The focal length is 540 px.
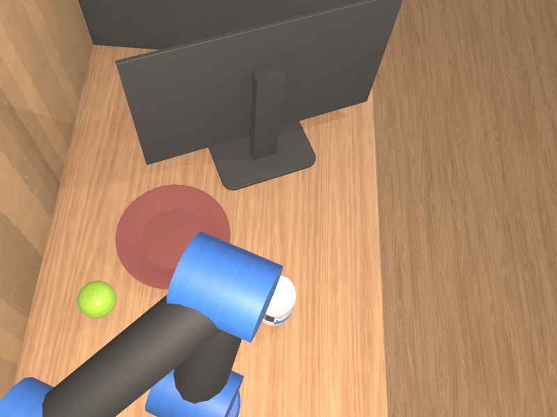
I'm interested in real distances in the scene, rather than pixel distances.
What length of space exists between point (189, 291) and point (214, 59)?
0.426 meters

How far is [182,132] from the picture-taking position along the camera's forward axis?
3.466 feet

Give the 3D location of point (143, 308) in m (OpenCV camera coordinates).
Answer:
(-0.263, 0.196, 1.058)

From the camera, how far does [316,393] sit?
3.321 ft

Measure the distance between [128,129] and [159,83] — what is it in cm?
35.3

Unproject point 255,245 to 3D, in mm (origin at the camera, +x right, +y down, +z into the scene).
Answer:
(-48, 77, 1130)

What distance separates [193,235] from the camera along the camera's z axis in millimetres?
1126

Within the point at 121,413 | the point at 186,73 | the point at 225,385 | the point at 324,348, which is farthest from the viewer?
the point at 324,348

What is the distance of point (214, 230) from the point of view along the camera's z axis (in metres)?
1.127

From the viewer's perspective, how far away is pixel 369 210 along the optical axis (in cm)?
118.2

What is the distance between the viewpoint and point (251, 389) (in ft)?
3.306

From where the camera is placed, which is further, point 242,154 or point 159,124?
point 242,154

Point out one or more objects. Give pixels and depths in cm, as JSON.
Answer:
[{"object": "monitor", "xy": [250, 87], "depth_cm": 101.3}, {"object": "plate", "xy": [166, 231], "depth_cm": 112.6}]

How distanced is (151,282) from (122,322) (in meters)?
0.093

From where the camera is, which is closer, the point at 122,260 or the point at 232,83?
the point at 232,83

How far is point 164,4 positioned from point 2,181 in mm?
548

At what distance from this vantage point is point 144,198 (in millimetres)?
1137

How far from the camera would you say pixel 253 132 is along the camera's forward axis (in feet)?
3.654
